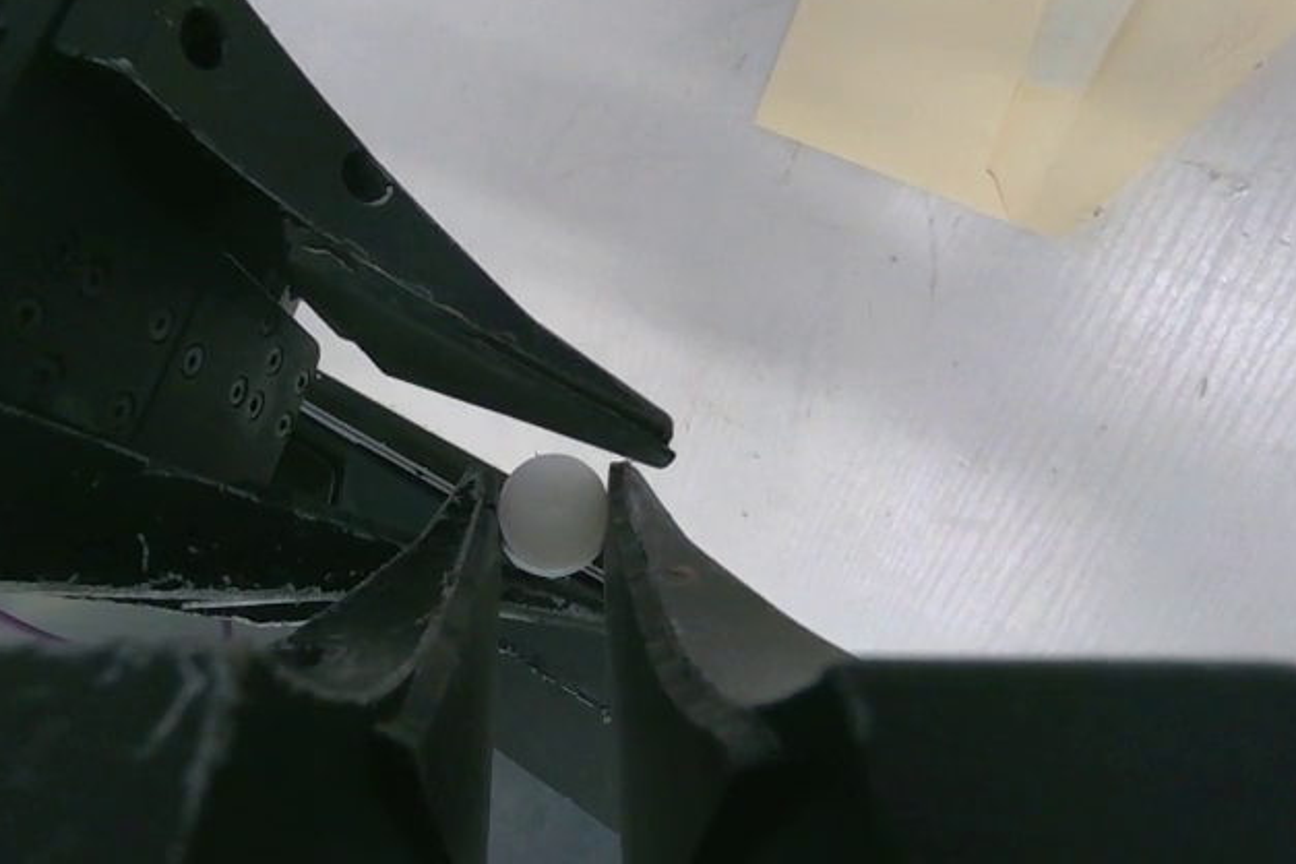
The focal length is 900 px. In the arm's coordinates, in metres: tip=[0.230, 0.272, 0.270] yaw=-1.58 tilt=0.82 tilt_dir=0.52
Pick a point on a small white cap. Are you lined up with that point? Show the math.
Small white cap: pixel (552, 490)
Where the gripper would land if lowered straight down: (859, 311)
Offset right in the picture: about 0.011 m (as if seen from straight overhead; perspective puts the point's pixel left of the landing spot)
Offset up in the picture: about 0.006 m (as if seen from straight overhead; perspective puts the point's pixel below the landing spot)
Picture right, in the arm's axes = (cos(yaw), sin(yaw)) = (cos(-1.58), sin(-1.58)) = (-0.009, -1.000)
Picture up, in the arm's axes = (-sin(yaw), cos(yaw)) = (1.000, -0.009)
Move = offset right * picture right + offset up * picture up = 0.011 * (-0.009, -1.000) + 0.006 * (1.000, -0.009) = (0.006, -0.011) m
New position = tip + move = (0.230, 0.272) + (0.006, -0.011) = (0.236, 0.261) m
Distance to move = sqrt(0.006^2 + (-0.011)^2) = 0.013 m
Lined up (within 0.02 m)? 0.013 < 0.02, so yes
